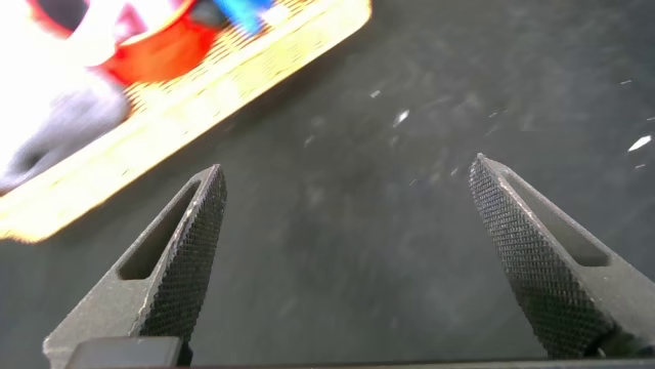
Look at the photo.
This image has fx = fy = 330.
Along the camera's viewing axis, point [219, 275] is 28.6 centimeters out.
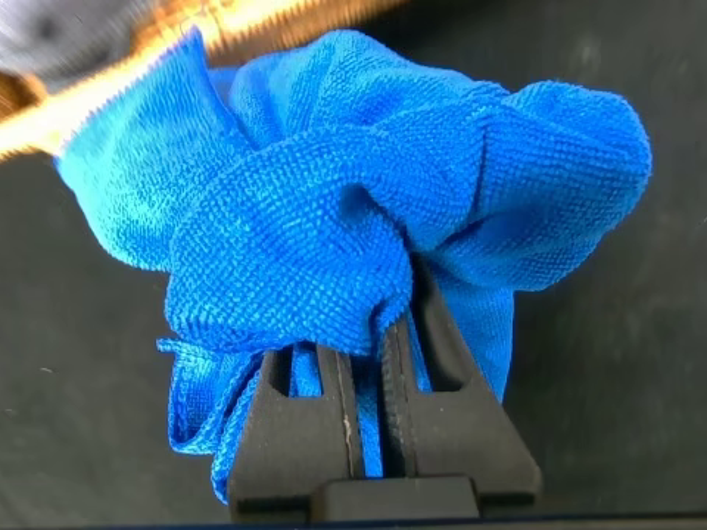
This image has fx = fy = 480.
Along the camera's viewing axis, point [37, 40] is 18.2 centimeters out.
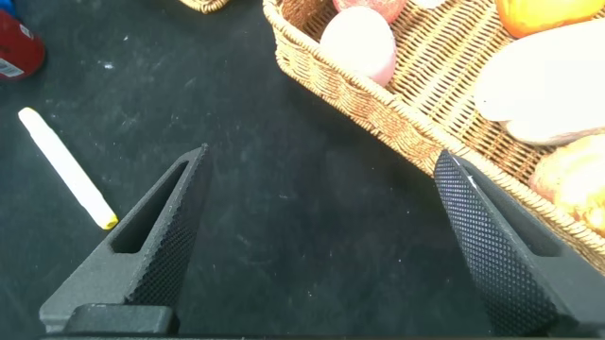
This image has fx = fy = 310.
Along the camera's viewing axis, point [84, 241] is 27.0 centimeters out.
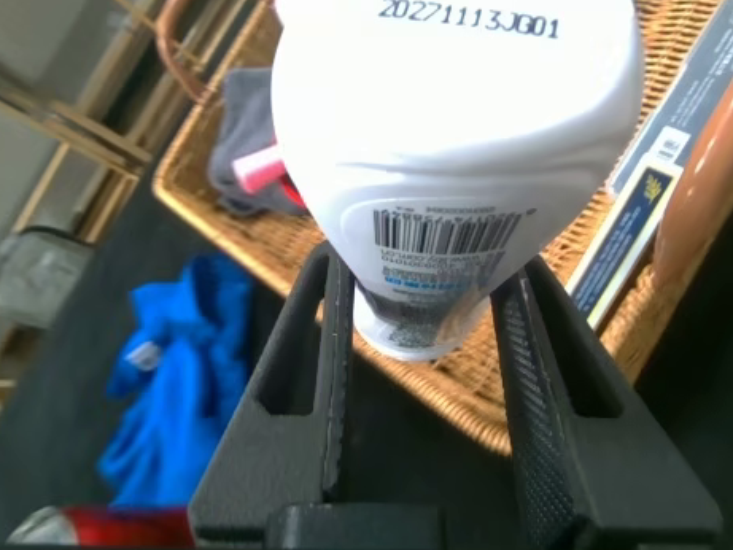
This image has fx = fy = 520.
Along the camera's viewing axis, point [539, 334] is 8.8 centimeters out.
